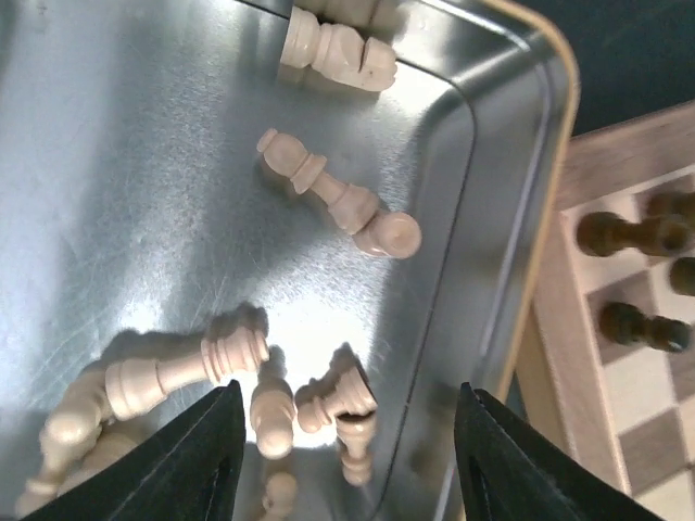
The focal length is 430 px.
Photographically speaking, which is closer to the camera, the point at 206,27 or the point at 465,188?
the point at 206,27

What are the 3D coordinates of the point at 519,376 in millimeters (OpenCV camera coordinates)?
(72, 47, 178)

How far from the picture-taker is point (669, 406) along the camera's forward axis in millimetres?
171

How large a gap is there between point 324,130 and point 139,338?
95 millimetres

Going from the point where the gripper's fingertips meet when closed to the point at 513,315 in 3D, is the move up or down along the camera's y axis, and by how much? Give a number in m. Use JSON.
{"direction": "up", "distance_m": 0.019}

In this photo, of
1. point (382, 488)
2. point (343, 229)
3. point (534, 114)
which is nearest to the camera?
point (534, 114)

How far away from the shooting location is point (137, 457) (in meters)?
0.061

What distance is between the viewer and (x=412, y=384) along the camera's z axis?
16.7 centimetres

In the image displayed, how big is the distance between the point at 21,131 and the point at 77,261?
0.042m

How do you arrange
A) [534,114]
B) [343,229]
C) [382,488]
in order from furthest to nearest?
1. [382,488]
2. [343,229]
3. [534,114]

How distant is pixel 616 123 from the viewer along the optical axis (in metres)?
0.183

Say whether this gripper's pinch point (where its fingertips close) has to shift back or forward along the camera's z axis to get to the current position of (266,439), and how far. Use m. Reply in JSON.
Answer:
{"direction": "forward", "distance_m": 0.031}

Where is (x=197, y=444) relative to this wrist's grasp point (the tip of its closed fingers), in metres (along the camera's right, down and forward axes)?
(-0.025, -0.004, -0.029)

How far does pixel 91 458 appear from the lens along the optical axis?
0.126m

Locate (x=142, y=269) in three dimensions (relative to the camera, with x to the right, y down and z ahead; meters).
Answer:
(-0.068, 0.002, 0.140)

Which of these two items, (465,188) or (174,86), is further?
(465,188)

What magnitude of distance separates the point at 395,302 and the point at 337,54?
88 mm

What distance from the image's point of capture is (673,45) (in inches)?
7.36

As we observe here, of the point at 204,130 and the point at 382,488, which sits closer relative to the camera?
the point at 204,130

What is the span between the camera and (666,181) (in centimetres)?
16.2

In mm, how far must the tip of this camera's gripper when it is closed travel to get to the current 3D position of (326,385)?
64

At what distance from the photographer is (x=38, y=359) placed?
135 mm

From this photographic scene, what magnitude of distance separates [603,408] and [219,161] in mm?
170

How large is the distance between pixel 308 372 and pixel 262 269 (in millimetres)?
42

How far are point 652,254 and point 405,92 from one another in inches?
3.86

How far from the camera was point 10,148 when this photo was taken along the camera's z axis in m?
0.129

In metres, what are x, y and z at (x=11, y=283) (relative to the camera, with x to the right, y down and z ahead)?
(-0.105, 0.006, 0.132)
